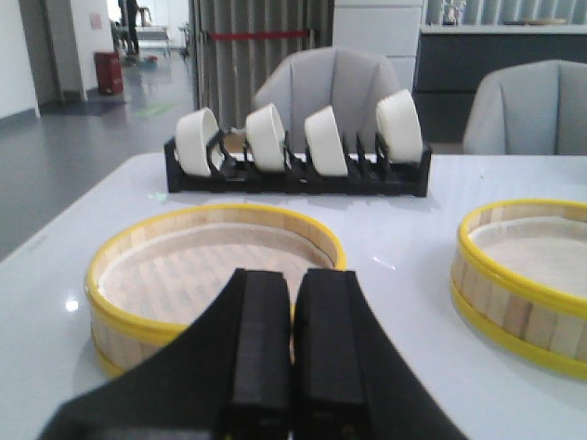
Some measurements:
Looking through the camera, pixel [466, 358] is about 378 mm away.
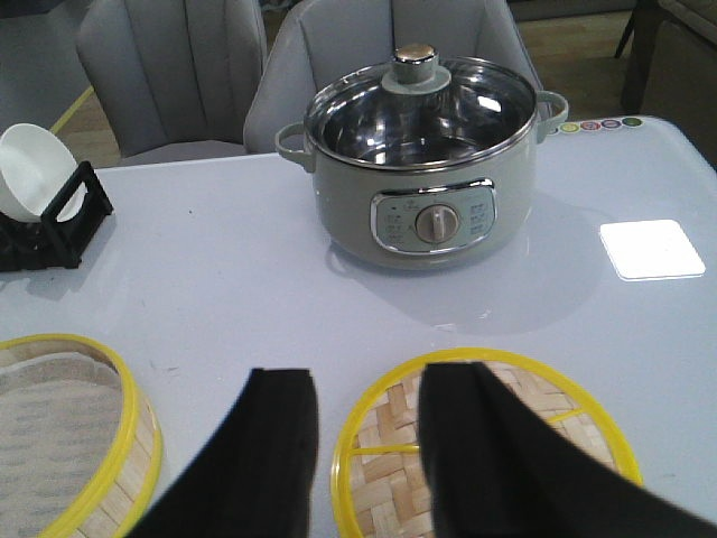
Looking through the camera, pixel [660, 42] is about 1481 mm away.
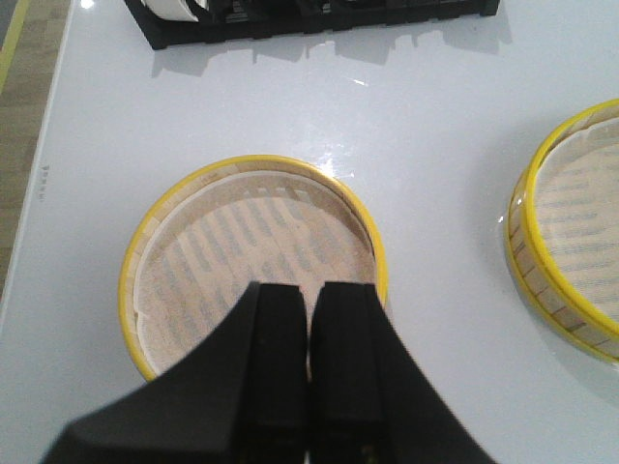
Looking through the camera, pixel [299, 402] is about 75 mm away.
